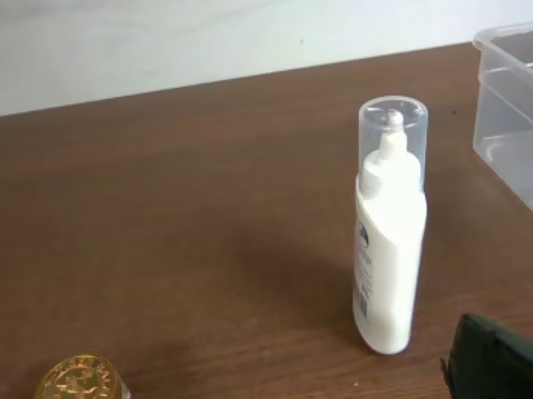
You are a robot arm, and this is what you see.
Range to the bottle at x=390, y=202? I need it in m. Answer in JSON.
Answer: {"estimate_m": 0.225}
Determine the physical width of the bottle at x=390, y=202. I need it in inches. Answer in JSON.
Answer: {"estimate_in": 1.2}
